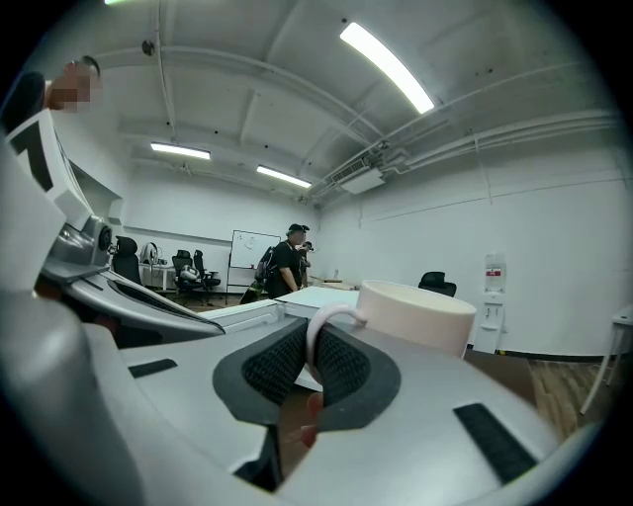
1. How far into the scene is pixel 252,238, counting from the camera?
A) 1.7 metres B) 15.6 metres C) 3.6 metres D) 7.4 metres
C
2. Need to know the nearer one: pixel 285,185 or pixel 353,295.
A) pixel 285,185 B) pixel 353,295
B
3. Estimate the extra distance from the camera to pixel 228,243 compared with pixel 412,277.
A) 1.4 metres B) 3.0 metres
A
4. how far away is pixel 367,202 from the camera in this shot
A) 7.2 metres B) 3.3 metres C) 15.8 metres
B
5. Please tell me the depth of pixel 225,224 as seen from the camera.
A) 2.3 metres B) 3.6 metres
B
